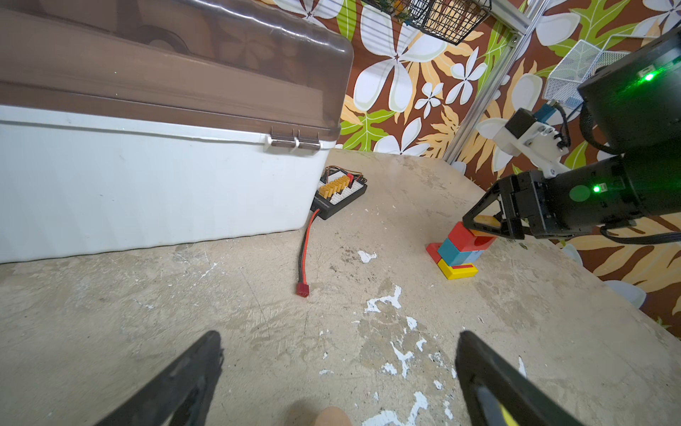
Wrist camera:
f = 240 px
Any idea how far the blue block near (452, 250) is from the spot at pixel (262, 404)?
30 cm.
Depth reading at the blue block near (452, 250)?
35 cm.
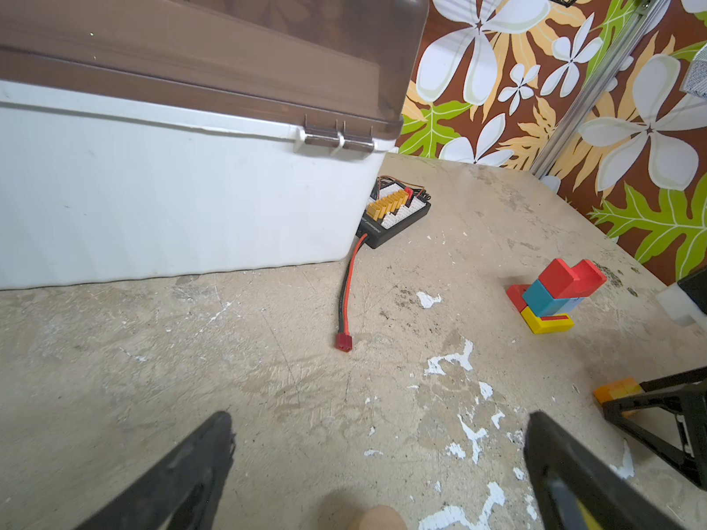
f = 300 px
Any idea how far the tower near (553, 293) is from the spot at pixel (485, 488)?
20 cm.
Depth reading at the tower near (553, 293)?
30 cm.
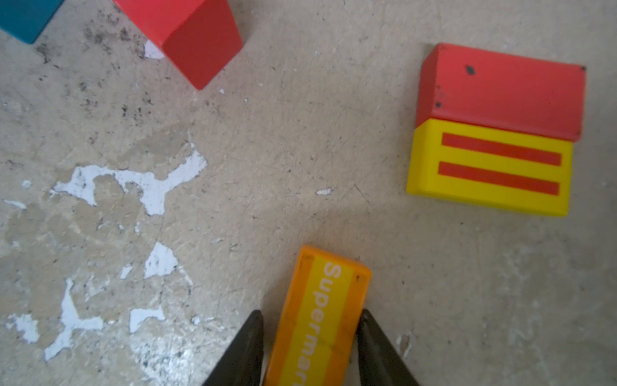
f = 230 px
Any idea how far the yellow striped block near (490, 170) is from the red bar near (500, 92)?
3 cm.
Depth reading at the red bar near (500, 92)?
9 cm.
